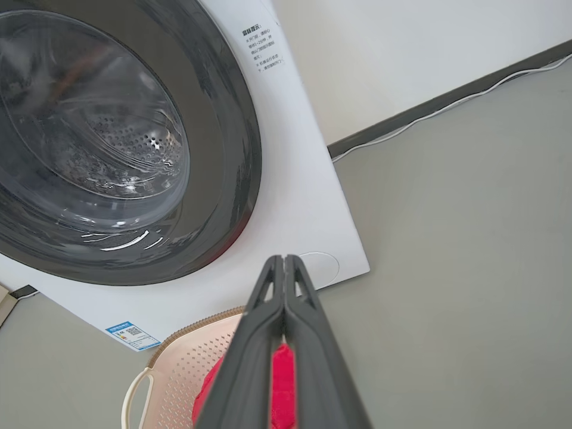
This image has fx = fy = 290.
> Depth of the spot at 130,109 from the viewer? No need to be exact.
432mm.
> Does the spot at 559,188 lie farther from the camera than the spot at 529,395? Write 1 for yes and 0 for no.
1
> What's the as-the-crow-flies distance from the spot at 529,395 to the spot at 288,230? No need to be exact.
439mm.
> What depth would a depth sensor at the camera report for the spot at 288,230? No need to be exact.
564mm.
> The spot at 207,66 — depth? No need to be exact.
352mm.
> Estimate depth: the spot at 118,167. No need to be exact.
475mm.
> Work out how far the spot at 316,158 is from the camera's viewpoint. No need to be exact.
487mm.
